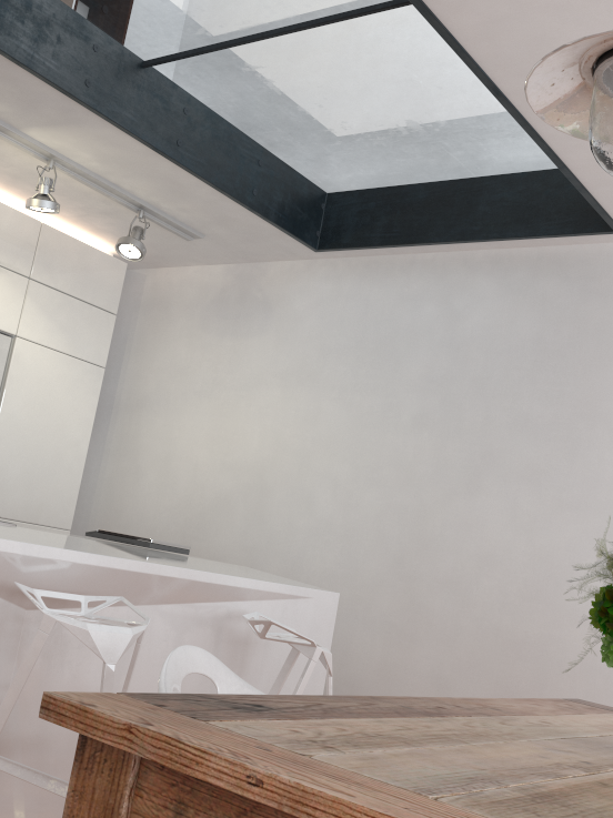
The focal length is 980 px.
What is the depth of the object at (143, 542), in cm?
402.7
